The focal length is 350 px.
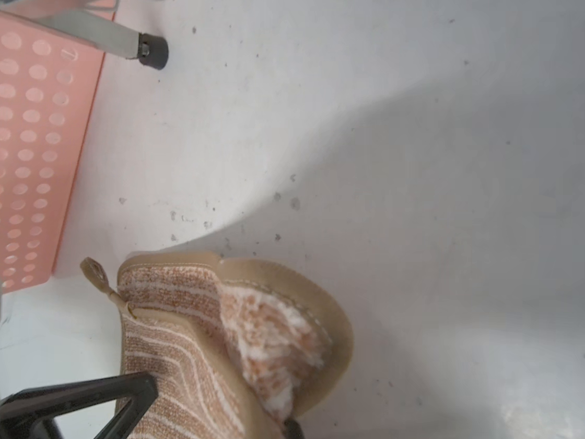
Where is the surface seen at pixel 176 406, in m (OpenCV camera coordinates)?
(-0.072, 0.108, 0.208)

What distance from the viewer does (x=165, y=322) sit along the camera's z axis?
204 mm

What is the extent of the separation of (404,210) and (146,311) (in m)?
0.169

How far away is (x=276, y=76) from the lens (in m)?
0.157

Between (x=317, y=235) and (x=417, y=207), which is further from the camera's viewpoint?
(x=317, y=235)

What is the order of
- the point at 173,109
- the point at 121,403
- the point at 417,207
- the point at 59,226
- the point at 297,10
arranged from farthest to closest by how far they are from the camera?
the point at 59,226, the point at 121,403, the point at 173,109, the point at 297,10, the point at 417,207

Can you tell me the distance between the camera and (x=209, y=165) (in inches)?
7.39

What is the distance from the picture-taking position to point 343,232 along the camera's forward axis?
0.478 ft

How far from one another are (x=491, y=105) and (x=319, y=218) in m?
0.071

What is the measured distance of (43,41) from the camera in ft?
0.677

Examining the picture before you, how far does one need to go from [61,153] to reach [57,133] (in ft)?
0.054

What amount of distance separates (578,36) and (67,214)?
1.127 feet

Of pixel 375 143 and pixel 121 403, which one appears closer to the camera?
pixel 375 143

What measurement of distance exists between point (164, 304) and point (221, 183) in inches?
3.19

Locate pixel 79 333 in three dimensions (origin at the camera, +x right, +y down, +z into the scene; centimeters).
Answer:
(-20.1, 10.0, 31.7)

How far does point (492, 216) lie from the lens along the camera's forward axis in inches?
4.51

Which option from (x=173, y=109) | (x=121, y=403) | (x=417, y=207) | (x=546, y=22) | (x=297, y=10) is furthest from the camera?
(x=121, y=403)

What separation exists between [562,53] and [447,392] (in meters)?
0.106

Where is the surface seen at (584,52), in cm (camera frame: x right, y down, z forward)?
(7.7, -4.1, 9.9)

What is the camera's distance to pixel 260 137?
0.165m

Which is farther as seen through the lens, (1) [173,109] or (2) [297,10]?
(1) [173,109]

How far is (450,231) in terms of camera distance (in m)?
0.122

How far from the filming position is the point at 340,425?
15.8cm
